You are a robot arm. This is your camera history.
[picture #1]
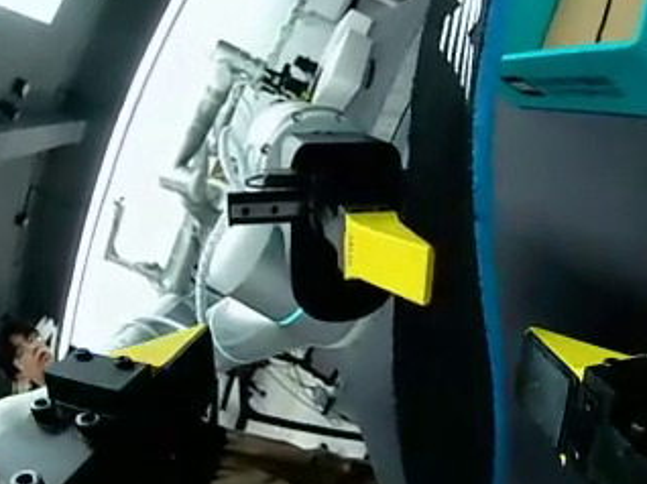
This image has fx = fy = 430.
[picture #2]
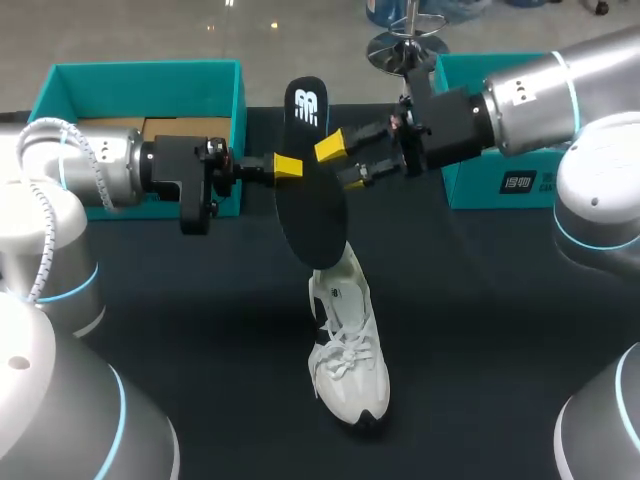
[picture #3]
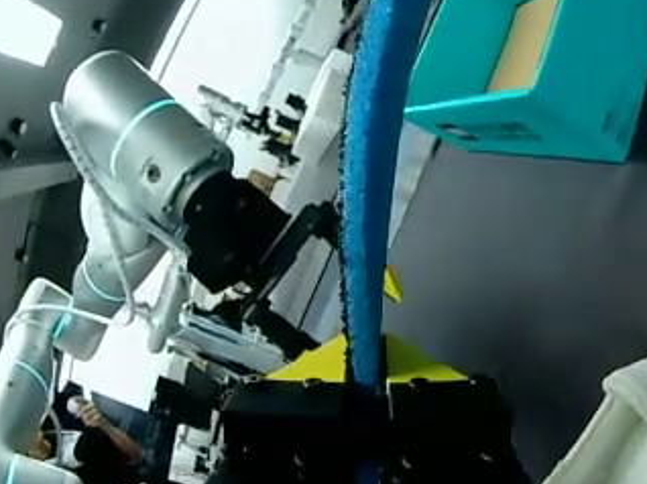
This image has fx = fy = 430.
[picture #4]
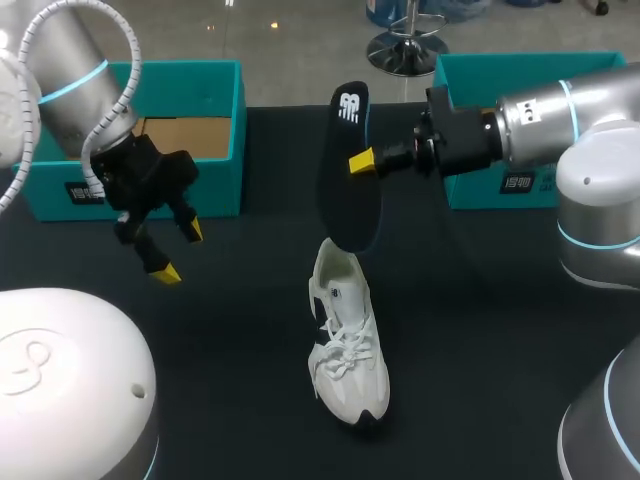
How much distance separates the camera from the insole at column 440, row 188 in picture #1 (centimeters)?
From the lens, the insole at column 440, row 188 in picture #1 is about 12.0 cm away.
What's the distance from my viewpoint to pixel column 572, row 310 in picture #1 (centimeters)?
Looking through the camera, pixel column 572, row 310 in picture #1 is about 41.3 cm away.
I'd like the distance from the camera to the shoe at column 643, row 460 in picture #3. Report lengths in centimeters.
The shoe at column 643, row 460 in picture #3 lies at roughly 18.5 cm from the camera.
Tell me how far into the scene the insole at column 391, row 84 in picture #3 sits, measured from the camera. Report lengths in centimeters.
The insole at column 391, row 84 in picture #3 lies at roughly 6.3 cm from the camera.
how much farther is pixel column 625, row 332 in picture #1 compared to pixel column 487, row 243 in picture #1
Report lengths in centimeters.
Pixel column 625, row 332 in picture #1 sits deeper in the scene than pixel column 487, row 243 in picture #1, by 23.7 cm.
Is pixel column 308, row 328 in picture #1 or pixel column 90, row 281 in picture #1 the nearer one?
Comparing pixel column 308, row 328 in picture #1 and pixel column 90, row 281 in picture #1, the smaller distance from the camera belongs to pixel column 308, row 328 in picture #1.
